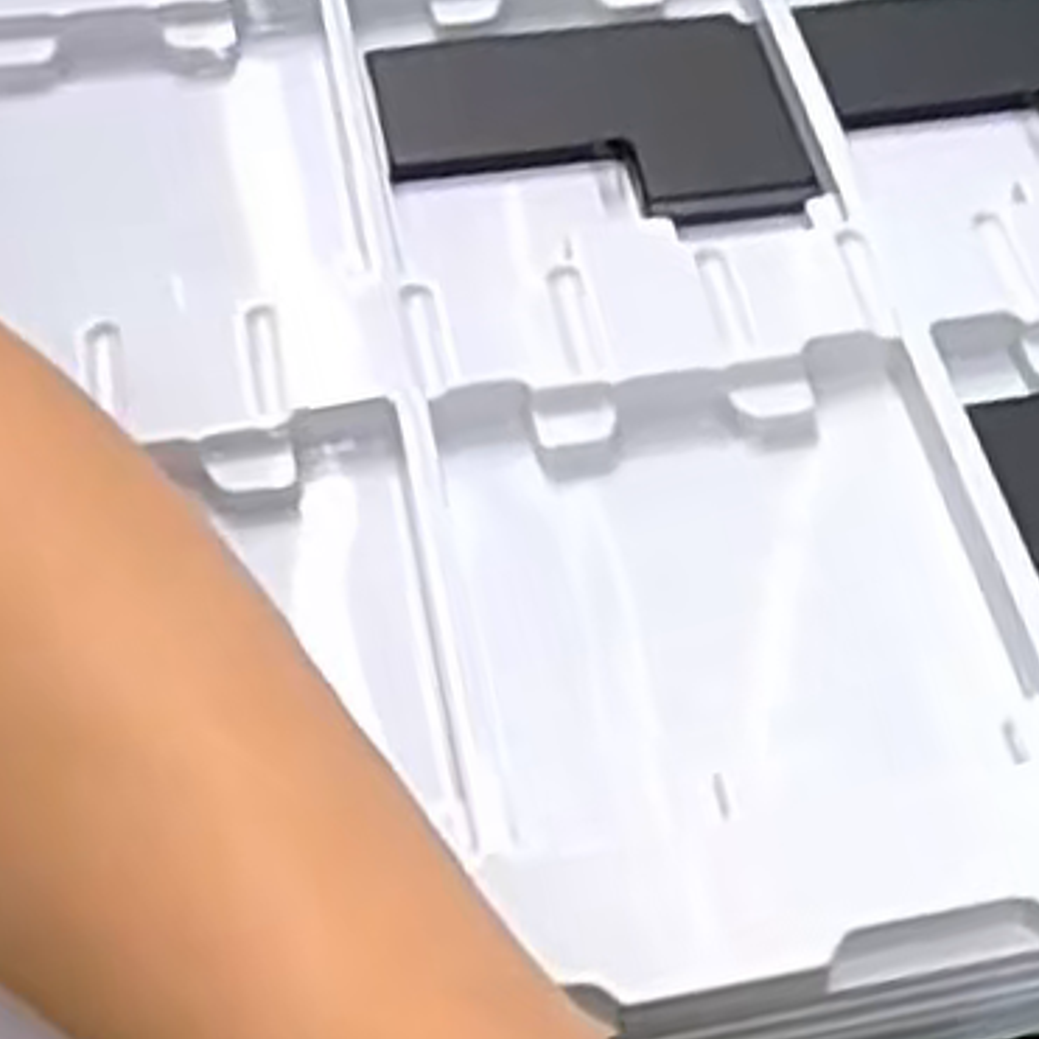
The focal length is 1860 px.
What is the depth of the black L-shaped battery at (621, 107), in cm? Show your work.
Endpoints: (384, 147), (789, 107)
Real span ~ 9.1 cm
Span in the image = sqrt((789 - 384)**2 + (147 - 107)**2) = 407 px
Distance = focal length * real span / span in the image = 1860 * 9.1 / 407 = 41.6 cm
